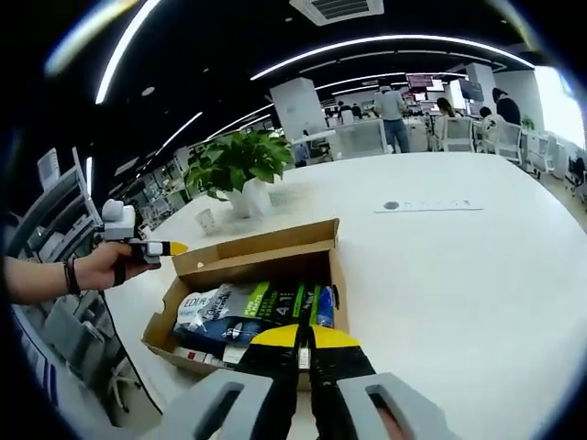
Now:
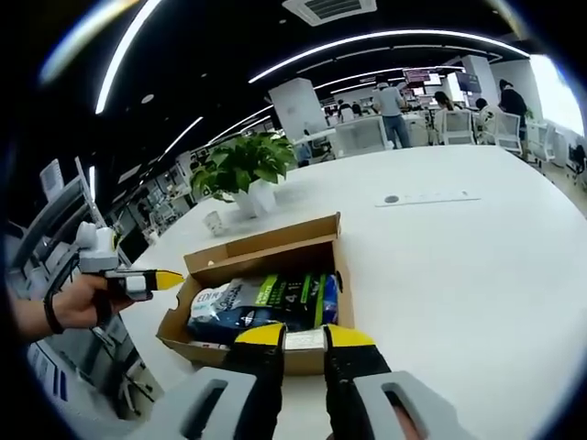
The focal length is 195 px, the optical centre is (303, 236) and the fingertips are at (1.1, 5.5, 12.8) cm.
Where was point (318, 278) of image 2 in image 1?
[312, 289]
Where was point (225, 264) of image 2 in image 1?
[214, 268]
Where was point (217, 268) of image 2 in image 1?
[206, 271]
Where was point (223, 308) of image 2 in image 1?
[210, 317]
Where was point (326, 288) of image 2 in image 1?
[321, 301]
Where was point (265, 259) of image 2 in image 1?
[257, 265]
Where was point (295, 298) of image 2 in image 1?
[287, 310]
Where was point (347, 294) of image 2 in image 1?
[343, 310]
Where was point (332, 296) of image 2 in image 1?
[327, 310]
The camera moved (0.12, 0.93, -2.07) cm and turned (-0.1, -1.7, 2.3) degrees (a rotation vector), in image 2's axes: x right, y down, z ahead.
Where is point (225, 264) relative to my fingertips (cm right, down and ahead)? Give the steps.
Match in image 1: (214, 268)
Lens distortion: small
With the camera's turn undone = (214, 268) rotated by (0.1, 1.7, -2.3) degrees = (222, 271)
Shift in y = 271 - 264 = 7 px, too small to triangulate
Estimated depth ~ 31.4 cm
Right of the camera ~ -13.5 cm
Down from the camera ~ 4.9 cm
Offset = (right, down, depth) - fingertips = (-13.5, 4.9, 31.4) - (1.1, 5.5, 12.8) = (-14.6, -0.6, 18.6) cm
Between the fingers? no
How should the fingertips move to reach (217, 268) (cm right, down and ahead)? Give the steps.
Match in image 1: (206, 271)
Lens distortion: small
With the camera's turn undone = (206, 271) rotated by (0.1, 1.7, -2.3) degrees = (215, 274)
Shift in y = 274 - 268 = 6 px, too small to triangulate
Estimated depth ~ 31.7 cm
Right of the camera ~ -15.1 cm
Down from the camera ~ 5.6 cm
Offset = (right, down, depth) - fingertips = (-15.1, 5.6, 31.7) - (1.1, 5.5, 12.8) = (-16.2, 0.1, 18.9) cm
Between the fingers? no
